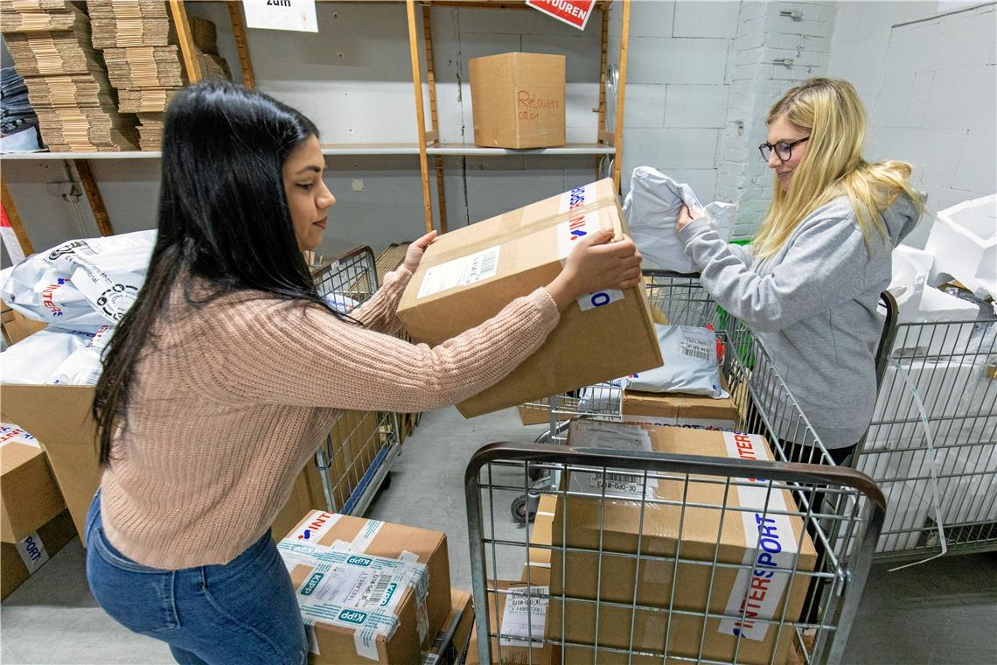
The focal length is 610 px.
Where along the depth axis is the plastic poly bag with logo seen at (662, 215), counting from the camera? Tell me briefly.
Somewhere near 150.4cm.
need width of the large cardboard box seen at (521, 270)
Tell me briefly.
Just about 41.1cm.
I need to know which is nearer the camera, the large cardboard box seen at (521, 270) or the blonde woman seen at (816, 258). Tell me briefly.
The large cardboard box is closest.
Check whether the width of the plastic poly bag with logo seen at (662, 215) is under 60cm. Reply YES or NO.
YES
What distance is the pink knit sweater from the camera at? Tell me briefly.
The pink knit sweater sits about 99.0cm away.
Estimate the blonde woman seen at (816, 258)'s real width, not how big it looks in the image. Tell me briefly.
Just about 46.6cm.
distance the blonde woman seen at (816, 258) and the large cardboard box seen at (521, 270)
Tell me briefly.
Looks like 76.1cm.
